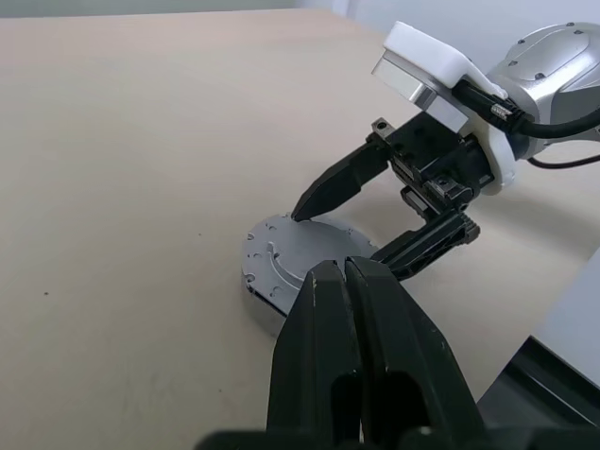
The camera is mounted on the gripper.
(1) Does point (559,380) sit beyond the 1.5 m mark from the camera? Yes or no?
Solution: no
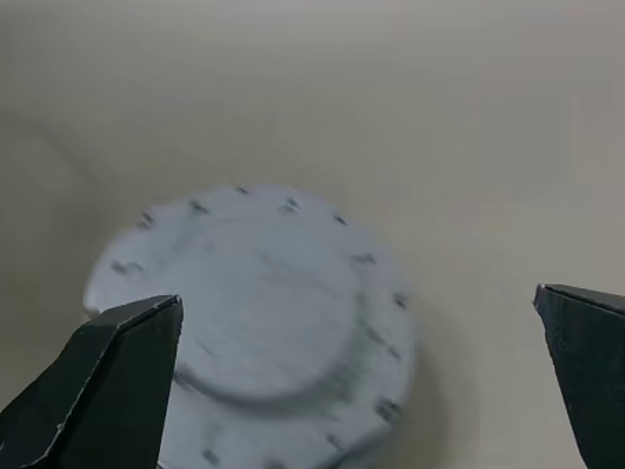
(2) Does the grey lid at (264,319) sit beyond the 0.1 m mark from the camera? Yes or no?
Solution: yes
